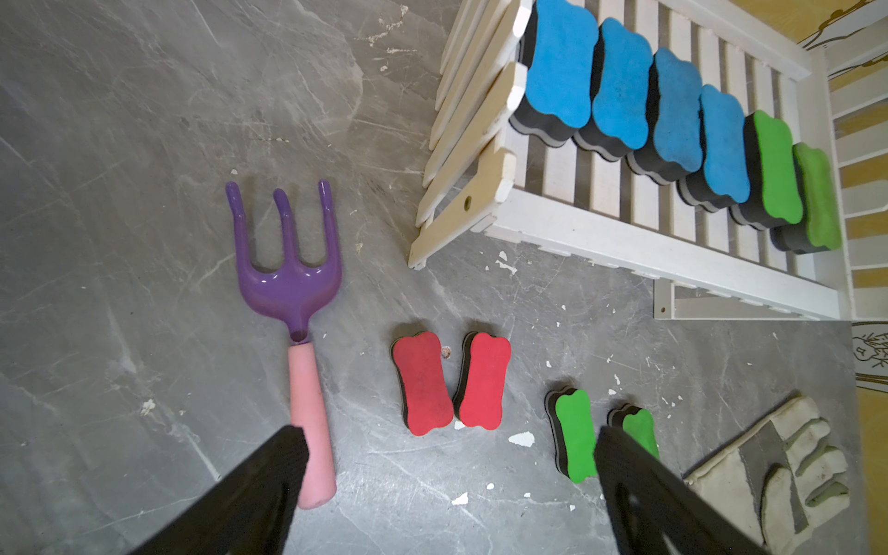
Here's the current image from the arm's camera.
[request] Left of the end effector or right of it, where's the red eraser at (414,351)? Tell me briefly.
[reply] Going by the photo, left.
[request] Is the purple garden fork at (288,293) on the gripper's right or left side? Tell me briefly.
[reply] I'd say left.
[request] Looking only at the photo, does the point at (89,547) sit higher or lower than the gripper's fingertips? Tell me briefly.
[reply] In the photo, the point at (89,547) appears lower than the gripper's fingertips.
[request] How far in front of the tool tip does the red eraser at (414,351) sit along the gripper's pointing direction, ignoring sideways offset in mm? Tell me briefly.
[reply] It's 129 millimeters.
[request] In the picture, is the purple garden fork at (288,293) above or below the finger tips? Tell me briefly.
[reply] The purple garden fork at (288,293) appears above the finger tips in the picture.
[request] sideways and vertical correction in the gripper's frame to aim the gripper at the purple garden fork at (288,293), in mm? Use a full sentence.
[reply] It's 119 millimeters to the left and 33 millimeters down in the gripper's frame.
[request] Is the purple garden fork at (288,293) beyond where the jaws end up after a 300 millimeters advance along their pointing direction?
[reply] Nope
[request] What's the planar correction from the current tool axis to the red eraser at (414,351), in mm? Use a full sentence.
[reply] Move the gripper 25 millimeters to the left and 77 millimeters down.
